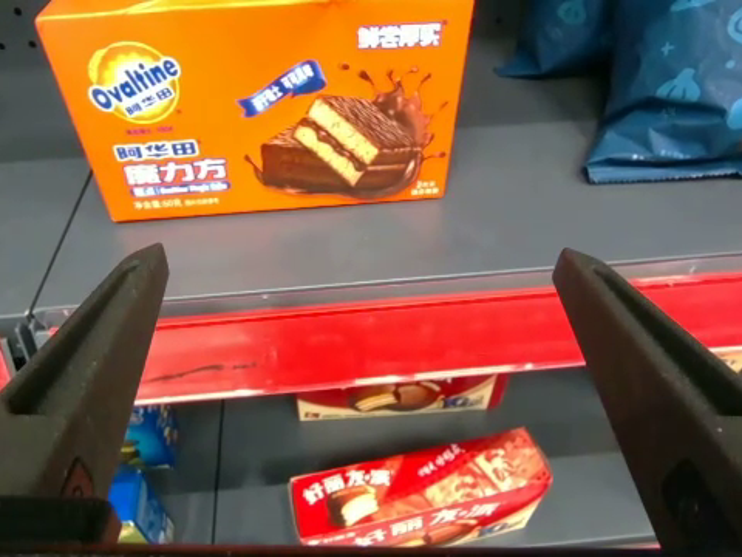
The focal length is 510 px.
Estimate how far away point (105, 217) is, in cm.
26.7
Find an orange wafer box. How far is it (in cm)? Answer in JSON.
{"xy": [255, 101], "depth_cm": 22.0}
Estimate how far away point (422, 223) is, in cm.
25.0
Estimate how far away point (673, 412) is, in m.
0.08
